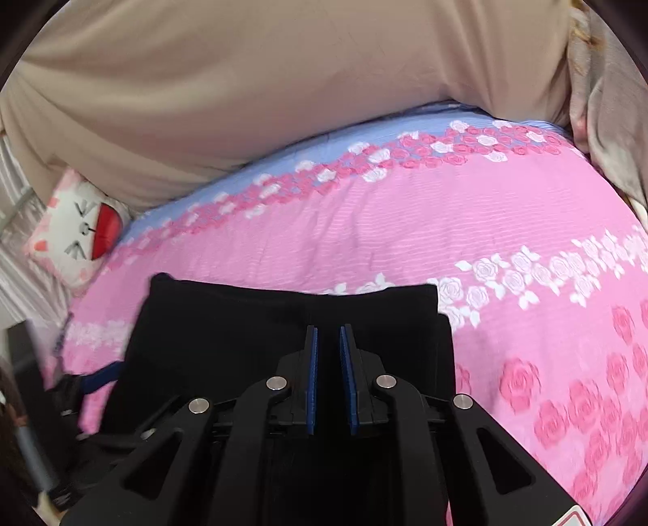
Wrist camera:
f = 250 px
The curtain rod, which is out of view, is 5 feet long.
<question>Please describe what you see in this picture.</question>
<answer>A black folded cloth lies on a pink and blue rose-patterned sheet in front of a black gripper, with a small face-patterned cushion to the left and a large beige fabric-covered surface behind.</answer>
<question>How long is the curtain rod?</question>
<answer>The curtain rod is 5 feet long.</answer>
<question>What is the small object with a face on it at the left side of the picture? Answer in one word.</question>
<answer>Cushion</answer>
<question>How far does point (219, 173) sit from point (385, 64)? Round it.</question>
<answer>Around 17 in, point to point.</answer>
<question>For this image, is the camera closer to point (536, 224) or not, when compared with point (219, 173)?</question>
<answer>yes</answer>
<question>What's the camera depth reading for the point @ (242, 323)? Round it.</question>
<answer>Maybe 8 in.</answer>
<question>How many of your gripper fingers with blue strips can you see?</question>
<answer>Two fingers</answer>
